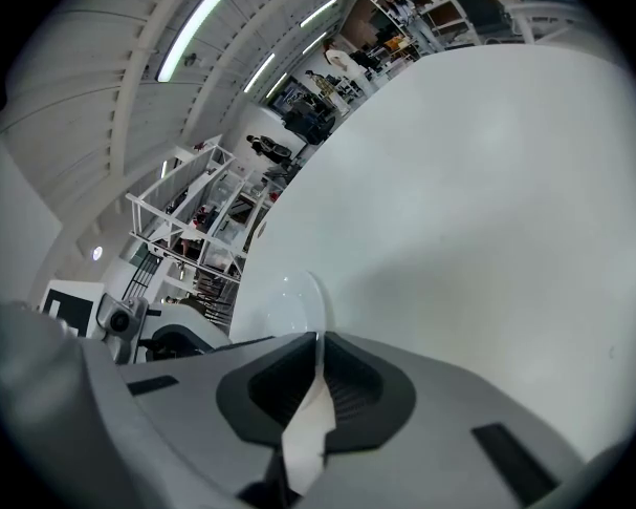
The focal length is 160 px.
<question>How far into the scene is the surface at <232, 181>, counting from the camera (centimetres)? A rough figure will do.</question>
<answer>216cm</answer>
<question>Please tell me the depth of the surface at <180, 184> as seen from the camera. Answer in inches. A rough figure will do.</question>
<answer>74in</answer>
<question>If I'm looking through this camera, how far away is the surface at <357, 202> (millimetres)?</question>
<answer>193mm</answer>
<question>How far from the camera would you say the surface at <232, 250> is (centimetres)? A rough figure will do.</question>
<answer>165cm</answer>
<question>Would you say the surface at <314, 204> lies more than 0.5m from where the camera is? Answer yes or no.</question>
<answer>no</answer>
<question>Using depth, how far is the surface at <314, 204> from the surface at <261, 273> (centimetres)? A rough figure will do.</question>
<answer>19cm</answer>
